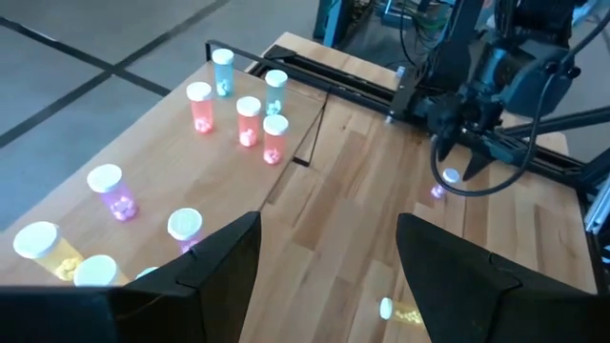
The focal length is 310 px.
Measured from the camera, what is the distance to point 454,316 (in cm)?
7.4

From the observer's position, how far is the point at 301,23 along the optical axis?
2.651 m

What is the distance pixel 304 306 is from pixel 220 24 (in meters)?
2.528

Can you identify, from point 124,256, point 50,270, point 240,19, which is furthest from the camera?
point 240,19

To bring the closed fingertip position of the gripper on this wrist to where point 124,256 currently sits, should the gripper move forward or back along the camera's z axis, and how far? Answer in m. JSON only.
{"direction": "forward", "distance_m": 0.174}

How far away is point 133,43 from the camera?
2118 millimetres

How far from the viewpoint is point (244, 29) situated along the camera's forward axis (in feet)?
8.040

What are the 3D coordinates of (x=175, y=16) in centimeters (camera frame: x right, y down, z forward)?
(-103.2, -124.0, 241.1)

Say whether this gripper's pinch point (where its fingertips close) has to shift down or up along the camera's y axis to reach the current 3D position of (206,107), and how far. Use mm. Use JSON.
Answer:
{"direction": "up", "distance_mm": 98}

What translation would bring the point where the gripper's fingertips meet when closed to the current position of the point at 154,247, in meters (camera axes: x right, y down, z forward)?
(-0.156, 0.051, 0.184)

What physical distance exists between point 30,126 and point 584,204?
7.226ft

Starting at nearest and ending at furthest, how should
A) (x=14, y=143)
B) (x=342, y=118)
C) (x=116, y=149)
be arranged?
(x=116, y=149) → (x=342, y=118) → (x=14, y=143)

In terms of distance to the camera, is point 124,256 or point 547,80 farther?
point 547,80

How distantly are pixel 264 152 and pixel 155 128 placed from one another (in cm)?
14.1

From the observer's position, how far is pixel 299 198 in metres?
0.531

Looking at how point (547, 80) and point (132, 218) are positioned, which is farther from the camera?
point (547, 80)

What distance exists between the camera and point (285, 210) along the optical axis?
51.3cm

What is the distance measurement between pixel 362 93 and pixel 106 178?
1.895ft

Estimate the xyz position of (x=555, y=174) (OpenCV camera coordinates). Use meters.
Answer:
(0.524, 0.002, 0.644)

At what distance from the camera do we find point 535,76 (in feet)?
1.194

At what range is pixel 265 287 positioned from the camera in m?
0.432

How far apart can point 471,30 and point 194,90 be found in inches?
19.26

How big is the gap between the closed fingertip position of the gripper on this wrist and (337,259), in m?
0.382

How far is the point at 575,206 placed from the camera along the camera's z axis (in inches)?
24.24

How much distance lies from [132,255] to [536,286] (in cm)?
31.2

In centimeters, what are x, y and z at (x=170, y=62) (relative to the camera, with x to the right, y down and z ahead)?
(-91.2, -74.4, 204.6)

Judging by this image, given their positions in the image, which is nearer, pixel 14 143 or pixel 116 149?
pixel 116 149
